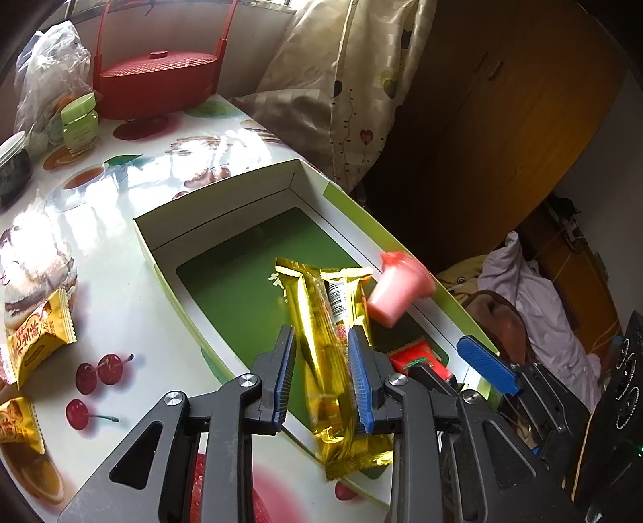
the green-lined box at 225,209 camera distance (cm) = 17.8
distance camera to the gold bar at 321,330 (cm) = 13.2
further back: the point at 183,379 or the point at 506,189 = point at 506,189
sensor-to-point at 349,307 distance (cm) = 15.2
